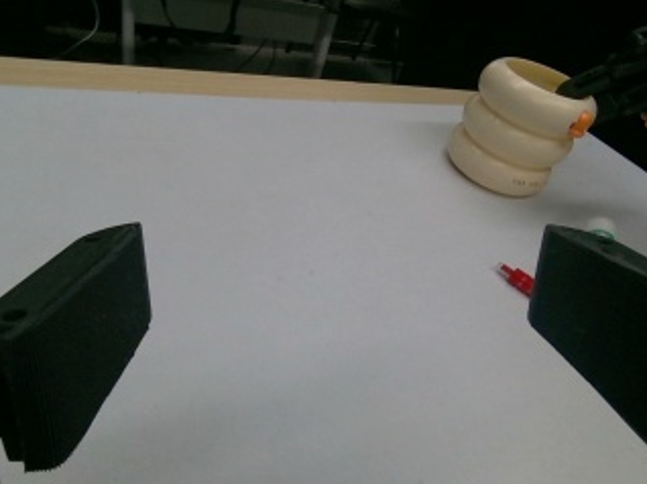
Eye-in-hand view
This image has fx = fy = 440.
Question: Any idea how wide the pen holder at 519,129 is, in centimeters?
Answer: My estimate is 9.9 cm.

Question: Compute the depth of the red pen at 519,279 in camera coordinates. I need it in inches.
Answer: Depth: 12.5 in.

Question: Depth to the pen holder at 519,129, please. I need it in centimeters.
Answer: Roughly 37.6 cm.

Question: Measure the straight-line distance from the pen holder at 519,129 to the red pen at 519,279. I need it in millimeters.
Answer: Around 139 mm.

